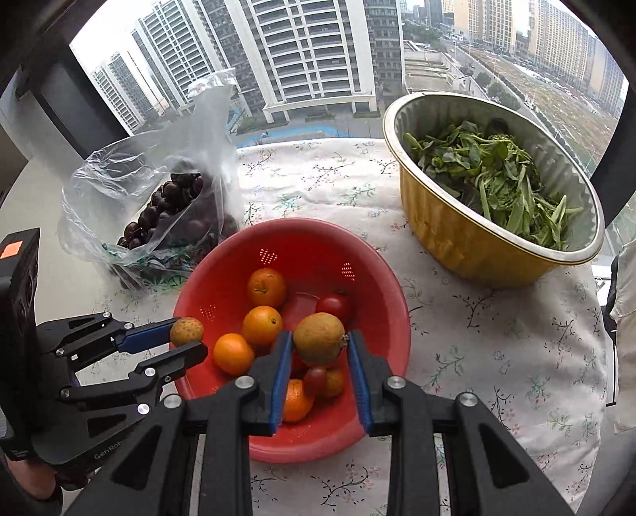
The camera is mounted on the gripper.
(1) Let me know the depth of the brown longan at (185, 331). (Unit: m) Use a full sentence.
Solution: From the lens, the brown longan at (185, 331) is about 0.156 m away.
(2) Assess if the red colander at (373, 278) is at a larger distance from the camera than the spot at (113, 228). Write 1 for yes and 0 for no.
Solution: 0
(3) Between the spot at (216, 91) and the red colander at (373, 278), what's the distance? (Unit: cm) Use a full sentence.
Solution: The distance separating the spot at (216, 91) and the red colander at (373, 278) is roughly 20.7 cm.
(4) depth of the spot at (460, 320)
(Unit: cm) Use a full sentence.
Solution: The distance between the lens and the spot at (460, 320) is 19.5 cm.
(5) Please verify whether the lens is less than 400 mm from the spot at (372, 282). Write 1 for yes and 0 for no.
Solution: 1
